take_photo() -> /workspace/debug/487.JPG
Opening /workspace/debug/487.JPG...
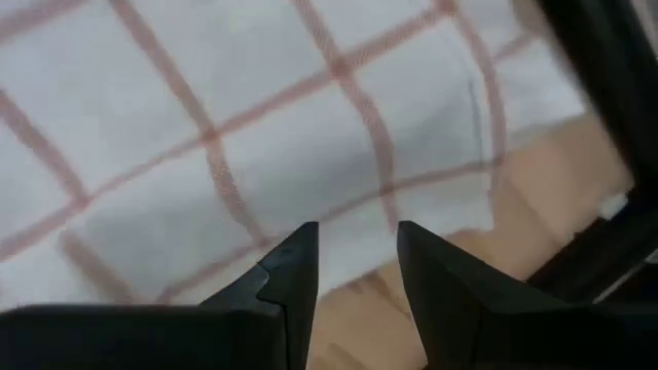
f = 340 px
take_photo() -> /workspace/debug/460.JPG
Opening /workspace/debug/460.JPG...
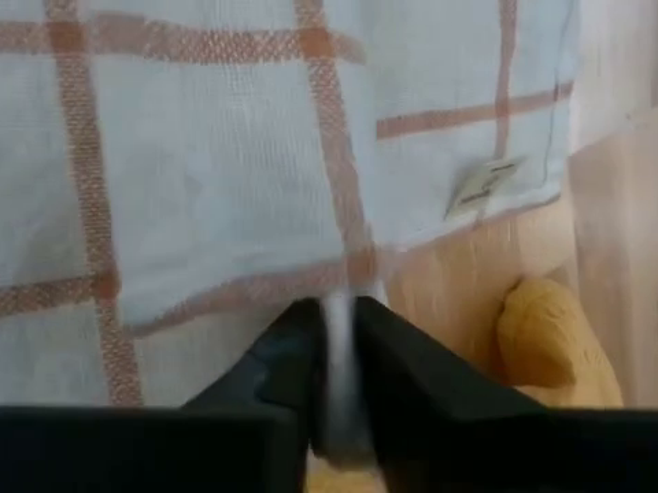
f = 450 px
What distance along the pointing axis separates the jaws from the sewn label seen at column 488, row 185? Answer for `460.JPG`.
About 91 millimeters.

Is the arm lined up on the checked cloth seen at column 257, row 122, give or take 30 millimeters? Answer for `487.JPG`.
no

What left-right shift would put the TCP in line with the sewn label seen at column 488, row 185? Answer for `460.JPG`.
72 millimeters to the right, more or less.

